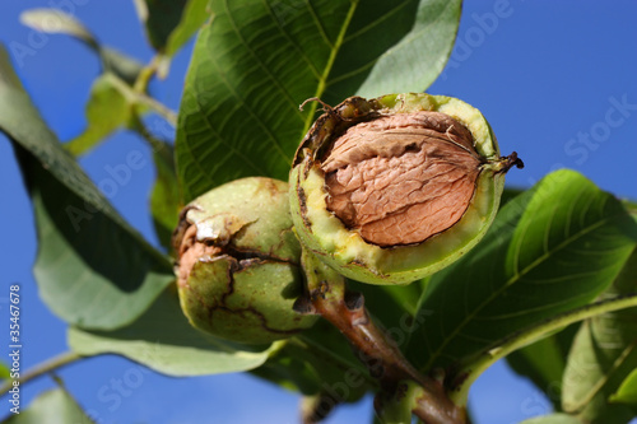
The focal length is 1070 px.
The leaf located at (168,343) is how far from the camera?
I'd say 30 cm.

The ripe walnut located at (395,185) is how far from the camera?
I'd say 23 cm.

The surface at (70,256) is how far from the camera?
I'd say 30 cm.

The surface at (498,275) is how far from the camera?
I'd say 28 cm.

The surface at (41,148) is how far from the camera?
I'd say 28 cm.

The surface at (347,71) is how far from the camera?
I'd say 28 cm.

